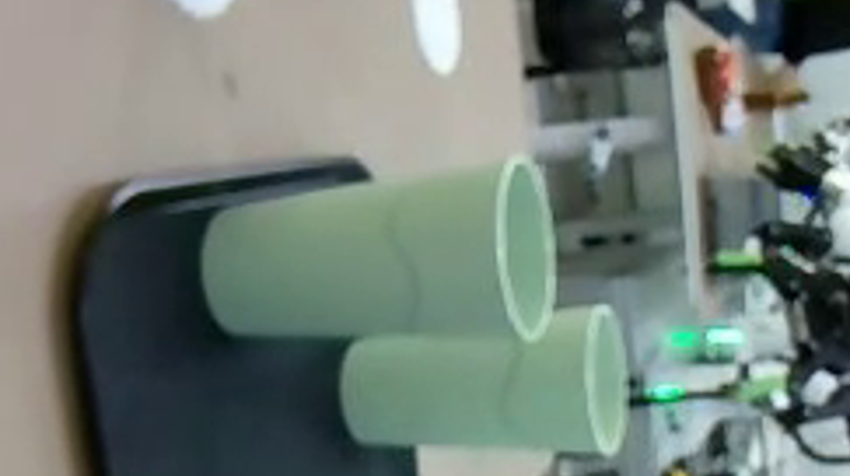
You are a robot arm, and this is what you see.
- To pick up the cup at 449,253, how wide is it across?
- 6.9 centimetres
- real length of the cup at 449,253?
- 17.7 centimetres
